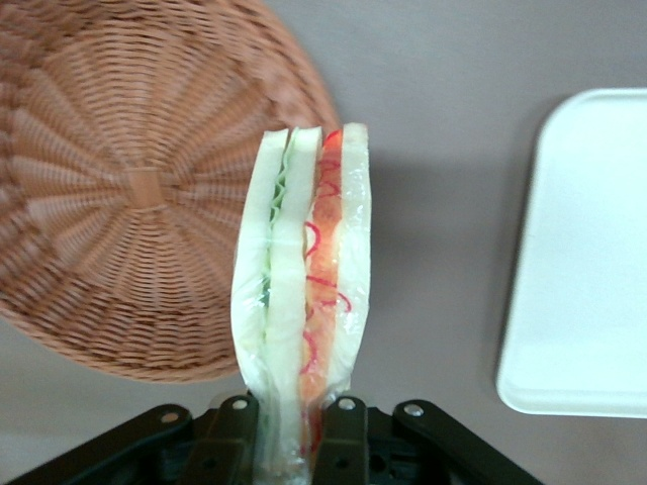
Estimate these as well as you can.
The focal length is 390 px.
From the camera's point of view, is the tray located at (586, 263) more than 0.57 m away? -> no
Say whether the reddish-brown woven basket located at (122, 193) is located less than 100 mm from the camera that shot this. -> no
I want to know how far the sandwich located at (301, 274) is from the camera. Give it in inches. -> ~5.1 in
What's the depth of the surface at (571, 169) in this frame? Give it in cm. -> ~28.2 cm
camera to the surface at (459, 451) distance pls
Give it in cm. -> ~9.5 cm
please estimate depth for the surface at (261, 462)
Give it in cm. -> ~11.4 cm
